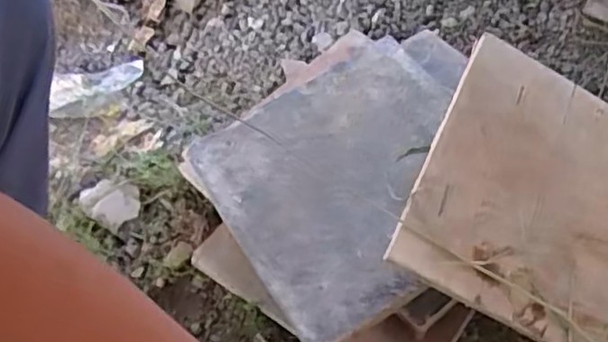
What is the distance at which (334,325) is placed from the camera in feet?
1.732

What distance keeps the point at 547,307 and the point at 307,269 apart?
200 mm

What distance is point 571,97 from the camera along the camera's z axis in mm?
578

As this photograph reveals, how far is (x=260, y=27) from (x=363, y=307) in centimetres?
41.9

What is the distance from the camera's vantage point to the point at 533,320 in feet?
1.641

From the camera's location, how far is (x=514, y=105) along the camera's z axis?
562 mm

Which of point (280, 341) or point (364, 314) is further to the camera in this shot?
point (280, 341)

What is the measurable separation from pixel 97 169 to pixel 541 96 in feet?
1.547

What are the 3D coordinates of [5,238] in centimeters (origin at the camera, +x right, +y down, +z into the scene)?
(-12.4, 2.8, 29.9)

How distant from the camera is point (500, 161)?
1.767 ft

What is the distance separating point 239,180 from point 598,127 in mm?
339

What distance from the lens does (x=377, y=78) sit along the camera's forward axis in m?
0.663

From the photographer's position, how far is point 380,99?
0.648m

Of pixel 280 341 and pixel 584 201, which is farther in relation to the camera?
pixel 280 341

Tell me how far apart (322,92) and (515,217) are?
23.9 cm

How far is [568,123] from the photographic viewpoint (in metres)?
0.570

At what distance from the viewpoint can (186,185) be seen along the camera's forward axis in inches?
27.39

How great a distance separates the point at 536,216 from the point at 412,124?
0.154 m

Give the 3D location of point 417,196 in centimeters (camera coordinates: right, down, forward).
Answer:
(9.1, 2.0, 51.3)

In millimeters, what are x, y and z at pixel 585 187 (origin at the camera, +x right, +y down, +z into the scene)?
(248, 15, 543)
